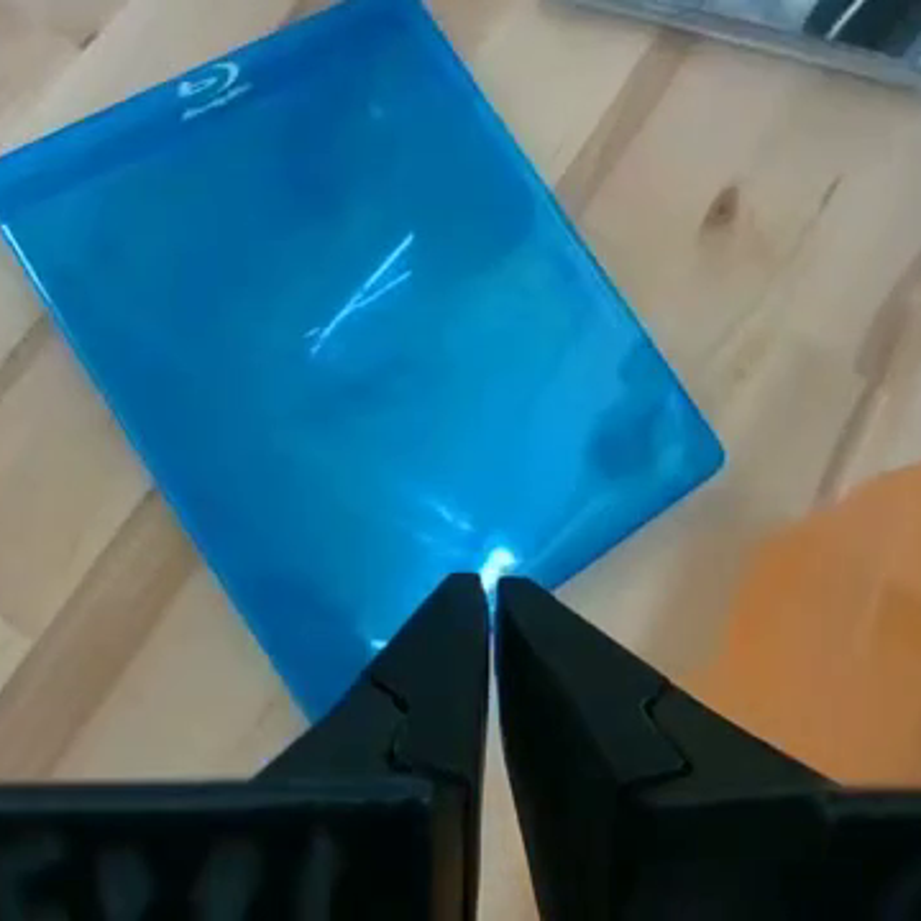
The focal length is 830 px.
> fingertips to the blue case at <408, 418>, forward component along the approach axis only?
Roughly 0.116 m.
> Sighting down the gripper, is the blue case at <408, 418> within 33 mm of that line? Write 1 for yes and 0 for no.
1
